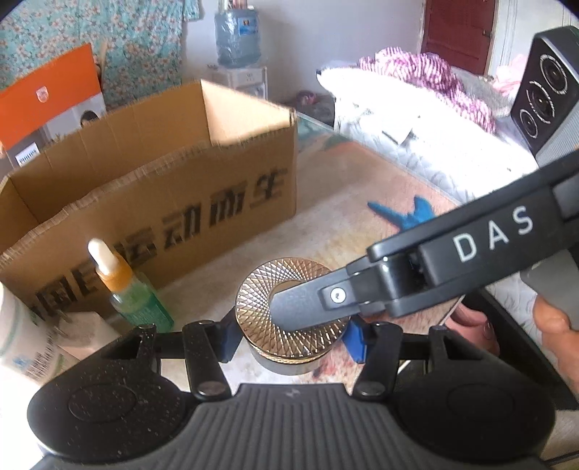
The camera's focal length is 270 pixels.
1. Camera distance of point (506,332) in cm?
42.0
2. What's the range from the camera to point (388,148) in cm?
55.2
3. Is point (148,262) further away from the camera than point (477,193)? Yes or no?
no
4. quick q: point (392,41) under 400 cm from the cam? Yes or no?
yes
